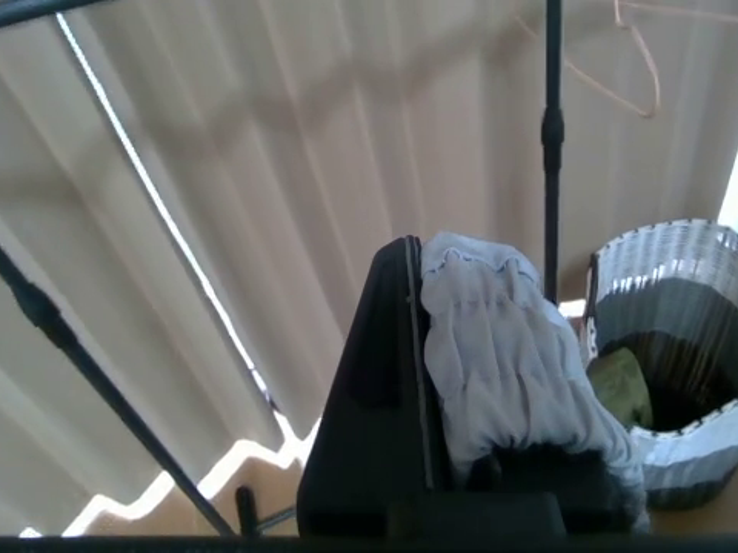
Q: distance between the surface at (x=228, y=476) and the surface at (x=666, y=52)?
~1419 millimeters.

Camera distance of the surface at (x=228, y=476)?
~1296 millimeters.

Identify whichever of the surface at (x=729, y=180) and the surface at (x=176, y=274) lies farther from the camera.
The surface at (x=729, y=180).

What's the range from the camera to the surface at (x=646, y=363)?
~1176 millimeters.

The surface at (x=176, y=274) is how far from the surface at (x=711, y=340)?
~1135 millimeters.

